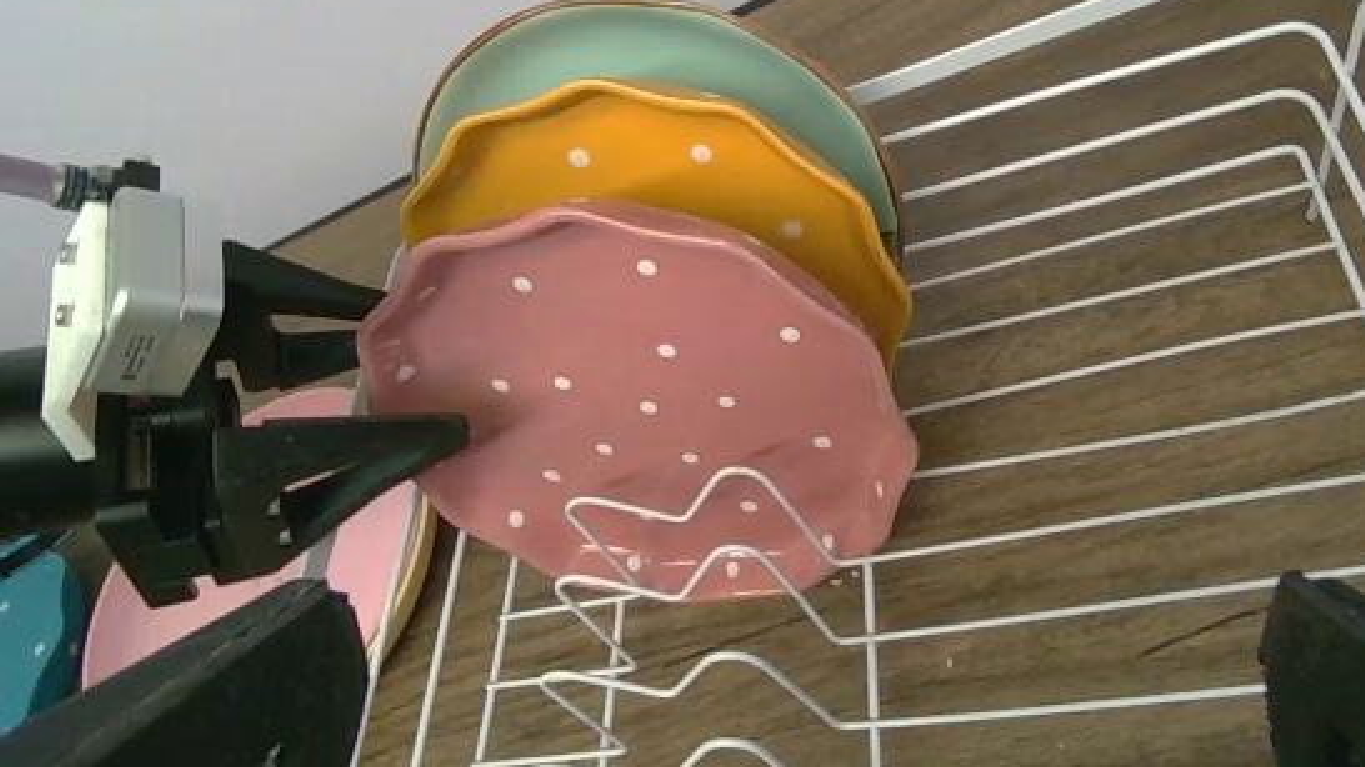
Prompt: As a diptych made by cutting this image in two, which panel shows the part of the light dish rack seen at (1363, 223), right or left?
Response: right

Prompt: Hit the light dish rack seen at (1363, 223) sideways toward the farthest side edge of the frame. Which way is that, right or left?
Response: left

